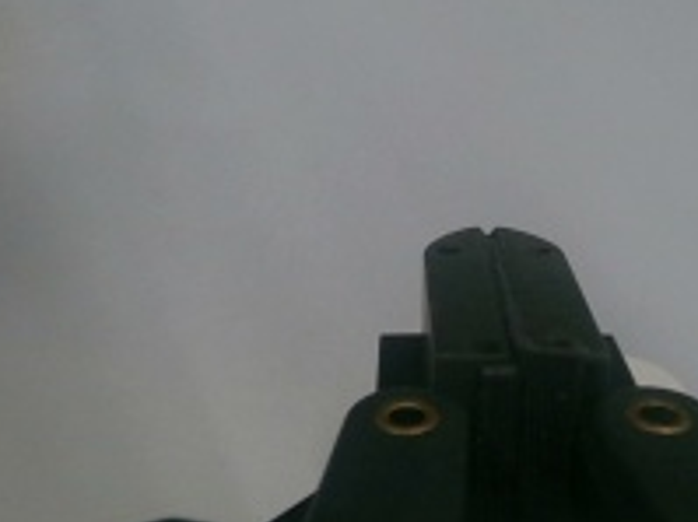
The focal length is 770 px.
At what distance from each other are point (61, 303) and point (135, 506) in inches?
2.55

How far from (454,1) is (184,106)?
11.5 cm

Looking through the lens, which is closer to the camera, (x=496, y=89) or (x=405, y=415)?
(x=405, y=415)

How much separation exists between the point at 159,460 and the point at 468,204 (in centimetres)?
11.8

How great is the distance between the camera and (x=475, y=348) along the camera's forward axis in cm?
7.3

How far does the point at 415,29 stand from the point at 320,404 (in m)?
0.156

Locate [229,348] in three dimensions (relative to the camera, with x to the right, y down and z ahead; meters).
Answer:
(-0.032, 0.024, 0.215)

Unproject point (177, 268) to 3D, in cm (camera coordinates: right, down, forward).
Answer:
(-5.0, 0.2, 23.0)

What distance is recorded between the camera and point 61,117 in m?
0.264

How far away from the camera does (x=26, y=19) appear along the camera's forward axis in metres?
0.292

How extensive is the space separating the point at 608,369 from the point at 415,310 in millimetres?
151

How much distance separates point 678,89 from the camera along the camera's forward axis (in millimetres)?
270

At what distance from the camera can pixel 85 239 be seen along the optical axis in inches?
9.28

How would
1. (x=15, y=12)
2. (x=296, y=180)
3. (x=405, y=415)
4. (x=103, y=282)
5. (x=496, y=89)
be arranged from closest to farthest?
(x=405, y=415), (x=103, y=282), (x=296, y=180), (x=496, y=89), (x=15, y=12)

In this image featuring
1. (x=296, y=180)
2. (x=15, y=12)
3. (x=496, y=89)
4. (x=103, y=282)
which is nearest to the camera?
(x=103, y=282)

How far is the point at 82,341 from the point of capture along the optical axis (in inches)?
8.54

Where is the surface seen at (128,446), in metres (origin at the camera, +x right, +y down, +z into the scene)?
(-0.056, 0.047, 0.200)

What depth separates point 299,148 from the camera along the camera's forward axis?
255 millimetres

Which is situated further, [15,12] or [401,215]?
[15,12]

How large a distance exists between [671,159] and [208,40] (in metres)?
0.172

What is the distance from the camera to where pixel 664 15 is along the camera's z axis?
0.294m

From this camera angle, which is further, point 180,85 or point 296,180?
point 180,85

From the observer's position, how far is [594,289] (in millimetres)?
224
